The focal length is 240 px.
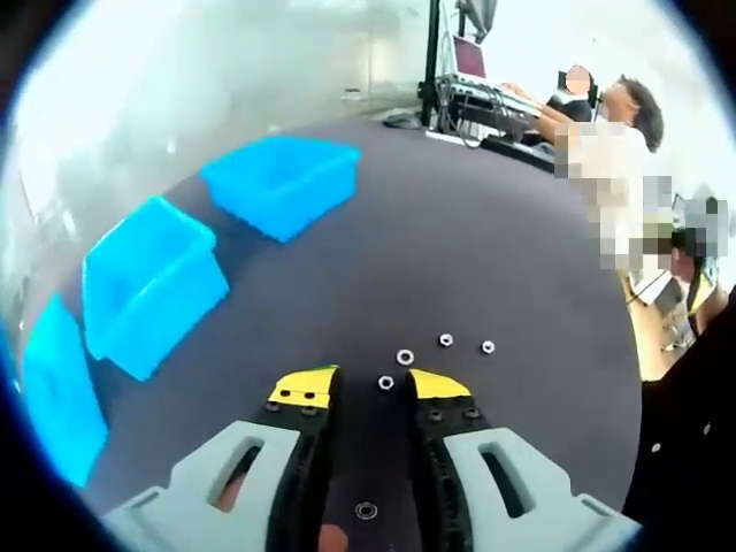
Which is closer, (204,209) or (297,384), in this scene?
(297,384)

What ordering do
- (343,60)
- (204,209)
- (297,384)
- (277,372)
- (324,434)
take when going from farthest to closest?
(343,60) > (204,209) > (277,372) > (297,384) > (324,434)

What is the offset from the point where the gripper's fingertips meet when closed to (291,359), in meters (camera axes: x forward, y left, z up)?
(0.007, 0.047, -0.004)

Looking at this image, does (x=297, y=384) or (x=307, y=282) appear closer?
(x=297, y=384)

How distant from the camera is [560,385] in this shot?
4.49 inches

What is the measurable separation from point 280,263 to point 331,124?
517 millimetres

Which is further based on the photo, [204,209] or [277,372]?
[204,209]

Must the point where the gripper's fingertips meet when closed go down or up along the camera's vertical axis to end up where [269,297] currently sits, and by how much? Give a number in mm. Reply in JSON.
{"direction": "up", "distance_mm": 28}

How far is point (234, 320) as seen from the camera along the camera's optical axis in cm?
14.6

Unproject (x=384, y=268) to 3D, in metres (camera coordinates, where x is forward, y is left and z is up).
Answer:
(0.187, -0.007, -0.002)

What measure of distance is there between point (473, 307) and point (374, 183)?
197 mm

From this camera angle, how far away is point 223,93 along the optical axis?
33.0 centimetres

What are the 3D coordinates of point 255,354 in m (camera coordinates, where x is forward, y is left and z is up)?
(0.130, 0.073, -0.054)

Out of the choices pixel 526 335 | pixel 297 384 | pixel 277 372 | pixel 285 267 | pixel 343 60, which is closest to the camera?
pixel 297 384

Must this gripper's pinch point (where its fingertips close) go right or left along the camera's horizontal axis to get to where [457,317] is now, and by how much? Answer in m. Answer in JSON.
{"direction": "right", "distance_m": 0.057}

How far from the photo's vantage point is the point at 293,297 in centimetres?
16.4

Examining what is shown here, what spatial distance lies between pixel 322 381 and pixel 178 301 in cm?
11.4

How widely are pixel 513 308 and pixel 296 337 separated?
0.15 meters

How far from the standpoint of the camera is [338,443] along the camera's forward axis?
9.8 centimetres

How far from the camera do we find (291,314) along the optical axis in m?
0.15

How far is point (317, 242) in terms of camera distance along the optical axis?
207 millimetres

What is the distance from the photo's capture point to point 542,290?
17.4cm

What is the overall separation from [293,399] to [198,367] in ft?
0.31

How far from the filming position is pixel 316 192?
21.5 cm

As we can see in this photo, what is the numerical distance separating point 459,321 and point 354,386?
0.08 m

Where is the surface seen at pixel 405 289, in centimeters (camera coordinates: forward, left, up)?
(17.3, -2.1, -1.6)

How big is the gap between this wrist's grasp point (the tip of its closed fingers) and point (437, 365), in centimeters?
4.0
